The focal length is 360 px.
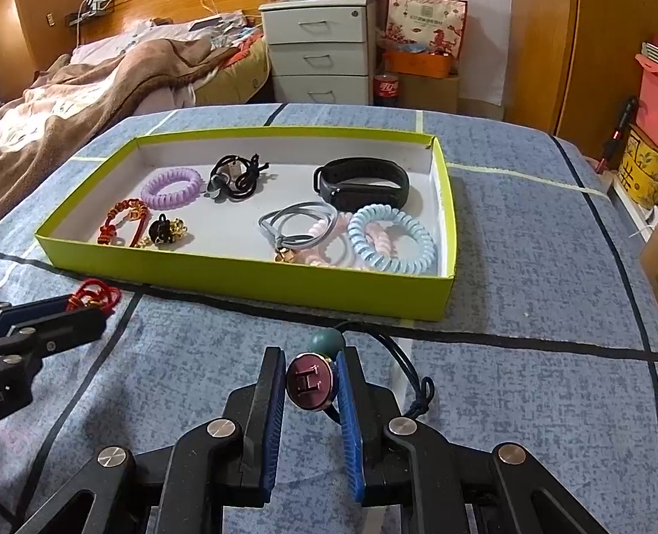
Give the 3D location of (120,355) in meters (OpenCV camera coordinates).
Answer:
(-0.110, 0.047, 0.163)

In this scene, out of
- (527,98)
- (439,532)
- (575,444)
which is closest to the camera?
(439,532)

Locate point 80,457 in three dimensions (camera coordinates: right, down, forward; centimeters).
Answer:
(-11.5, 9.0, 12.0)

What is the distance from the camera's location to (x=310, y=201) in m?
0.23

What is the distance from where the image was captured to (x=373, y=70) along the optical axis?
4.167ft

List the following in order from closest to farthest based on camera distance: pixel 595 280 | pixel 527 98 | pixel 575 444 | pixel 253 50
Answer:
1. pixel 575 444
2. pixel 595 280
3. pixel 527 98
4. pixel 253 50

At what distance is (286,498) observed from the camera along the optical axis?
0.12 metres

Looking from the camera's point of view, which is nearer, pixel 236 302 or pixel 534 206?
pixel 236 302

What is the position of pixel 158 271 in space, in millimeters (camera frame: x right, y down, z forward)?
(-95, 3, 184)

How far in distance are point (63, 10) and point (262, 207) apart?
8.132ft

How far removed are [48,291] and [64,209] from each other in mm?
69

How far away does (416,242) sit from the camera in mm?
213

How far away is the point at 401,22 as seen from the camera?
1236 millimetres

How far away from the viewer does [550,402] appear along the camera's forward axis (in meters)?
0.14

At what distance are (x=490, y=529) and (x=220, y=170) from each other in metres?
0.27

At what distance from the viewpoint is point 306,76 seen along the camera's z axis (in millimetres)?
1234

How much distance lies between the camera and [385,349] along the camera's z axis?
6.48 inches

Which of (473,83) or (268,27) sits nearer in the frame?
(268,27)

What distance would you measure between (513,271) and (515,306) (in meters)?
0.03

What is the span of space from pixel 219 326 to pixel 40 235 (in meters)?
0.16

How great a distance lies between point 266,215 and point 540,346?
18.1 cm

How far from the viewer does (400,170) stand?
246mm

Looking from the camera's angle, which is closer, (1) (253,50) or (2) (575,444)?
(2) (575,444)
